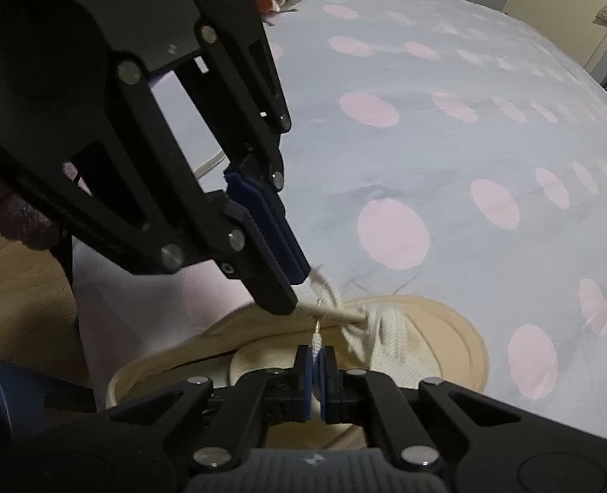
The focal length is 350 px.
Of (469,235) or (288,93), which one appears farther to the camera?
(288,93)

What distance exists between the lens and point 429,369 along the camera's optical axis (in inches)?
7.15

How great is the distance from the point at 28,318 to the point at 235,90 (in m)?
0.861

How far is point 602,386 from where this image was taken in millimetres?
259

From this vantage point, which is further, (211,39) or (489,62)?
(489,62)

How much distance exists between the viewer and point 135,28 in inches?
3.16

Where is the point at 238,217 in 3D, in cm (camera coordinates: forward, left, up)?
(11.4, 2.1, 1.0)

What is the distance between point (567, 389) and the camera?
0.252 metres

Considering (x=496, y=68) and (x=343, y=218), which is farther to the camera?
(x=496, y=68)

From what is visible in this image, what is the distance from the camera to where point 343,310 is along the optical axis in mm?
173

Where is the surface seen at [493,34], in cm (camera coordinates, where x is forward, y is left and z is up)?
(80.8, -55.7, 65.2)

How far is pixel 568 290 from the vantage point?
31.8 cm

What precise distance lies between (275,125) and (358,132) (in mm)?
260

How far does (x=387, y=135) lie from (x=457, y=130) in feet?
0.400

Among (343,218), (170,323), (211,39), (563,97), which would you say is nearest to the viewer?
(211,39)

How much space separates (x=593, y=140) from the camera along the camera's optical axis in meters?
0.577

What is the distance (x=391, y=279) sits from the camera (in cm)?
28.6

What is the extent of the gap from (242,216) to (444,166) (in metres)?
0.330

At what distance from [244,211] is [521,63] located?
0.958 m

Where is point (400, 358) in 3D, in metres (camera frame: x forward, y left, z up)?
(0.173, -0.050, -0.058)

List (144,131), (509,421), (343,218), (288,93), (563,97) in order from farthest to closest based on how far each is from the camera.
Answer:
(563,97)
(288,93)
(343,218)
(144,131)
(509,421)

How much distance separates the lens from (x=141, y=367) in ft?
0.495

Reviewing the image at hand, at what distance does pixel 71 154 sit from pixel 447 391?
0.360ft
